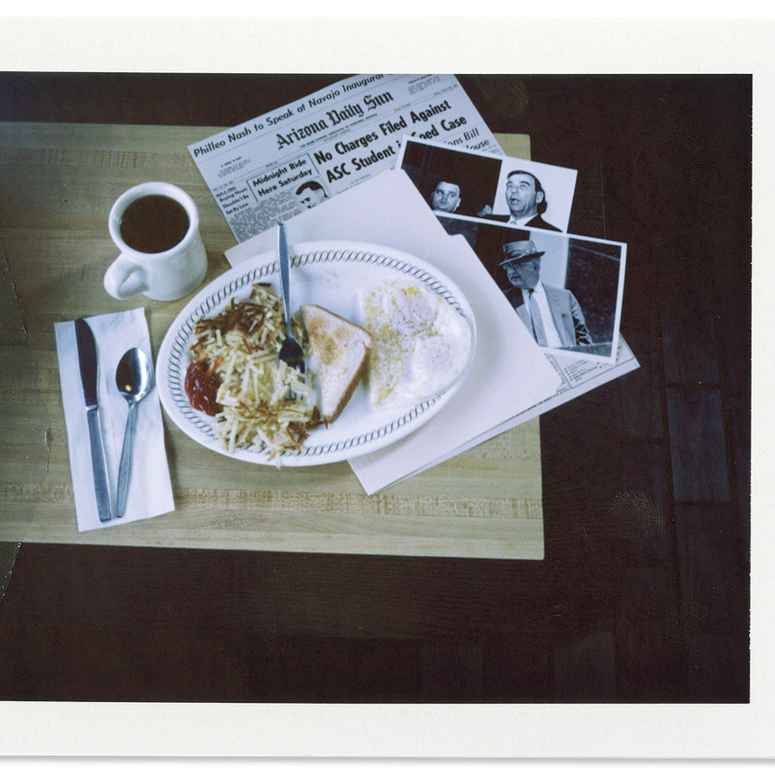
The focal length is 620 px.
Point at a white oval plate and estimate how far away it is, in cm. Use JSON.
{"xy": [332, 293], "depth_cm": 66.8}
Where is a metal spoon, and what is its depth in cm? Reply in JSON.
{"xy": [134, 393], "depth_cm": 63.9}
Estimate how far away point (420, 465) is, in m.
0.637
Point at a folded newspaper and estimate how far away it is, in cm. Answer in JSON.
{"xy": [330, 144], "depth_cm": 70.6}
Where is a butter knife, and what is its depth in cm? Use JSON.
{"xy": [92, 413], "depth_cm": 64.2}
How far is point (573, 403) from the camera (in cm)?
67.6
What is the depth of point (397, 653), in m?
0.670
